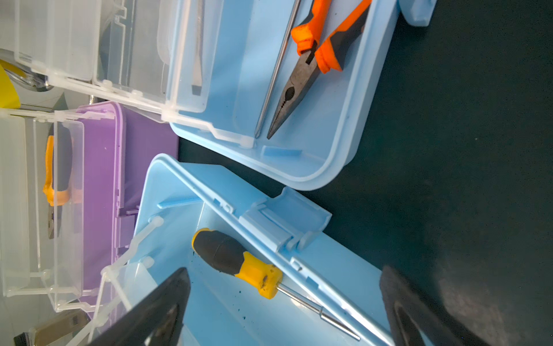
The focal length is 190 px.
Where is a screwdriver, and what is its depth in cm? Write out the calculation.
Location: (216, 246)
Opposite edges: (193, 235), (337, 319)
Size in pixels = √((337 - 193)² + (319 - 235)²) = 167 px
Real size ≈ 15.7 cm
Depth = focal length × real size / size in pixels = 190 × 15.7 / 167 = 17.9 cm
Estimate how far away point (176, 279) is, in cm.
9.1
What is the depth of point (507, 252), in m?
0.12
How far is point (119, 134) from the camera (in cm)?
21.1
